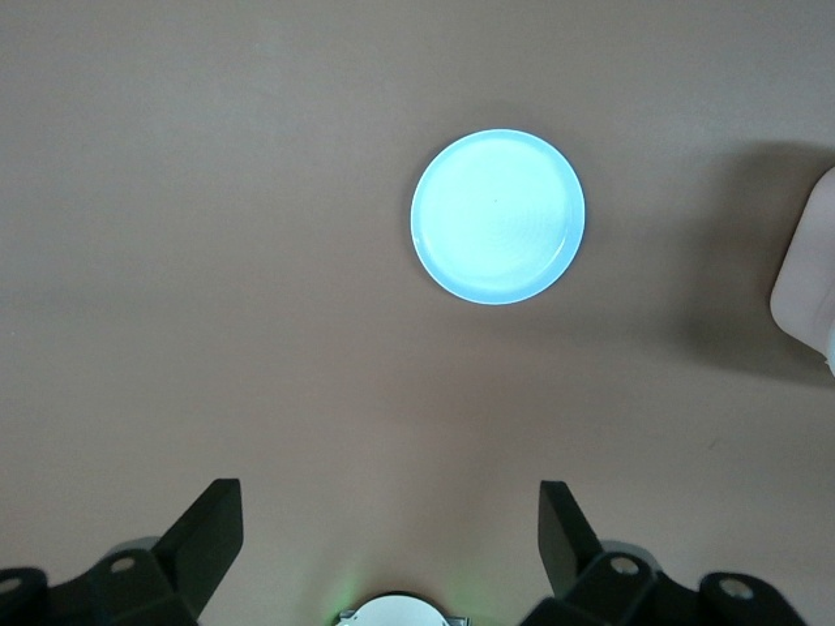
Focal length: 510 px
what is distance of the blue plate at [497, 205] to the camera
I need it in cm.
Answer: 54.7
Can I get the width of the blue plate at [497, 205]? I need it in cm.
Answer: 18.4
